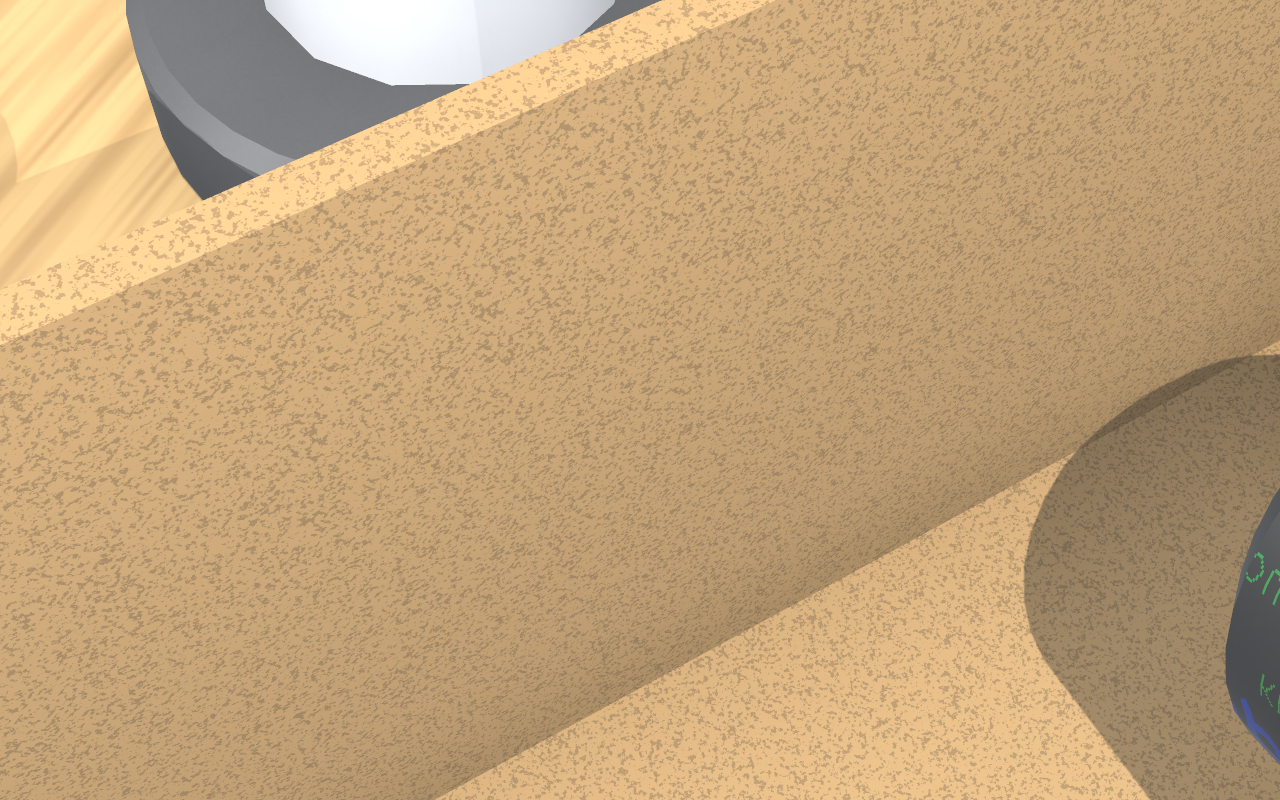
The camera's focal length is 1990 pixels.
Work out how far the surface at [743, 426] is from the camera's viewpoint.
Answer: 314 millimetres
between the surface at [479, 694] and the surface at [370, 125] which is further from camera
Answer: The surface at [370, 125]
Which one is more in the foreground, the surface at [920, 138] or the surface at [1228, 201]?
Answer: The surface at [920, 138]
